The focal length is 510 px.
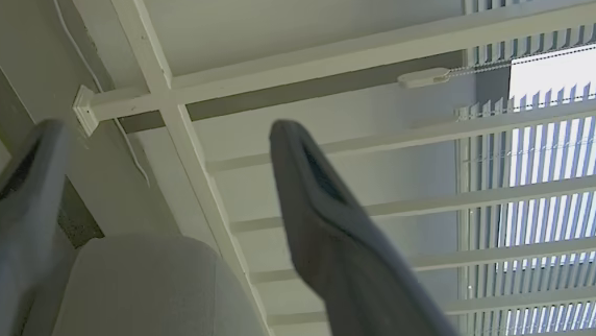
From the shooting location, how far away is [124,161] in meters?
1.052

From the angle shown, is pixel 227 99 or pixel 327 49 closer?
pixel 327 49

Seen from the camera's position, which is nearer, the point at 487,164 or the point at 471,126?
the point at 471,126

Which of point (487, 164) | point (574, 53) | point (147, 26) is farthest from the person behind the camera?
point (487, 164)

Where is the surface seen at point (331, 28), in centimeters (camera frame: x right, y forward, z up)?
(7.0, 108.3, 28.8)

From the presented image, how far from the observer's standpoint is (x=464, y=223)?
52.91 inches

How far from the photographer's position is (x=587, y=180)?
1.243 m

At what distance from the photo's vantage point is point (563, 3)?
82.0 centimetres

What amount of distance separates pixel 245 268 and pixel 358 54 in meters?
0.606

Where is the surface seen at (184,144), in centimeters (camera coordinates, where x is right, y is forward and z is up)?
(-20.5, 93.4, 4.2)

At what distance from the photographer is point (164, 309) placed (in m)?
0.652

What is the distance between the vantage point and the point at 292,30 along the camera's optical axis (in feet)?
3.527

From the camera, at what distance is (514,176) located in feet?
4.108

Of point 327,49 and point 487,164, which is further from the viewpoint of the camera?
point 487,164

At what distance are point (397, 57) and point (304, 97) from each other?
1.024ft

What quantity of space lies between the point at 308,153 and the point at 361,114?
3.653ft

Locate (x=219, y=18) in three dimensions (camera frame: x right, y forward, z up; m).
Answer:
(-0.155, 1.031, 0.310)

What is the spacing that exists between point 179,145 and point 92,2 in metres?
0.354

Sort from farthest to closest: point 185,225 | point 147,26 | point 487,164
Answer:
point 185,225 → point 487,164 → point 147,26

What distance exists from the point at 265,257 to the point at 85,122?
617 mm

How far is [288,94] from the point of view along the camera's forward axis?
1115mm

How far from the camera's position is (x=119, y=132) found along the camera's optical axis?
3.443 feet

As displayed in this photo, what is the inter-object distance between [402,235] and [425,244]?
0.075 meters
